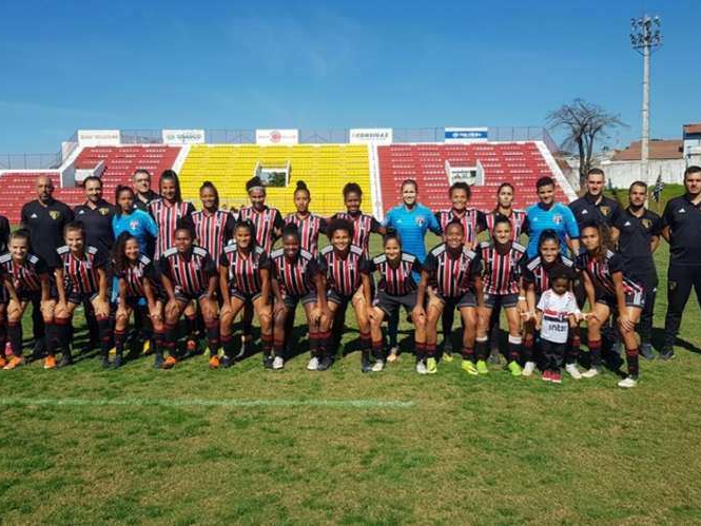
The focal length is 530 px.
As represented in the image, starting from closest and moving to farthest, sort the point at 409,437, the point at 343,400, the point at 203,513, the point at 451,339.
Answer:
the point at 203,513 → the point at 409,437 → the point at 343,400 → the point at 451,339

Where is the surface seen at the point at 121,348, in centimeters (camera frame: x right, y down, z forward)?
(-253, 94, 578)

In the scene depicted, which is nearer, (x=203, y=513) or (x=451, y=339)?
(x=203, y=513)

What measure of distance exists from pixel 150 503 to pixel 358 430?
5.32 ft

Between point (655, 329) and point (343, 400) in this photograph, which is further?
point (655, 329)

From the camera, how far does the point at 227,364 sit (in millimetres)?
5745

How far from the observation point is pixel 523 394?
492 centimetres

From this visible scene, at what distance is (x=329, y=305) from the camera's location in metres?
5.87

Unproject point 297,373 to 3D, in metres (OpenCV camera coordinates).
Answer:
(-0.56, 1.16, 5.57)

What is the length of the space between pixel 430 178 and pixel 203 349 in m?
32.6

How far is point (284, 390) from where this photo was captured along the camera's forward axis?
5030 millimetres

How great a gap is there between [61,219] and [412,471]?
5.20 metres

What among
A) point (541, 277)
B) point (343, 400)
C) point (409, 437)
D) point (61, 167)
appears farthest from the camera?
point (61, 167)

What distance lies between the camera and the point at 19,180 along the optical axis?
119 ft

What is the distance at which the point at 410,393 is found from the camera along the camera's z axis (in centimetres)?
495

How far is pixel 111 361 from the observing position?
19.1ft

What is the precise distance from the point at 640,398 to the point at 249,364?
385cm

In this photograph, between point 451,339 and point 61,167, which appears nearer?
point 451,339

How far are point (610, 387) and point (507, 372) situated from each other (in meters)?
0.95

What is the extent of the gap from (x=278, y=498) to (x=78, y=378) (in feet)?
10.5

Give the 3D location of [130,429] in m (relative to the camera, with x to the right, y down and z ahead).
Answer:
(-1.71, 1.29, 4.07)

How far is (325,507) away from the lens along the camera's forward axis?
10.0 feet

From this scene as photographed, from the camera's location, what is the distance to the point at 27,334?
7.19 metres
